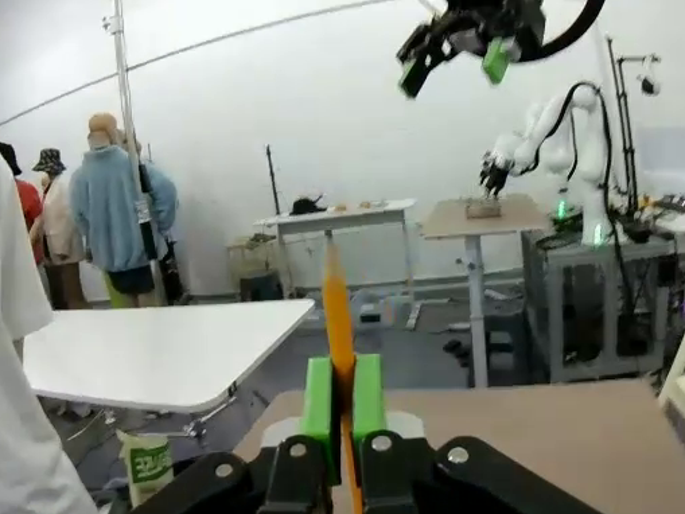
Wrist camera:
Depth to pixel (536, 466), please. roughly 0.51 m
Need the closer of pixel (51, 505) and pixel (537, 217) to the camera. pixel (51, 505)
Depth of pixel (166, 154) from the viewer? roughly 4.51 m
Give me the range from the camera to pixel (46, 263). roughly 2.90 m
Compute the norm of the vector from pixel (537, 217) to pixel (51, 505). roughly 2.18 m
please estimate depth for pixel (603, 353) roughly 2.05 m
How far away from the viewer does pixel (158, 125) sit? roughly 4.47 m
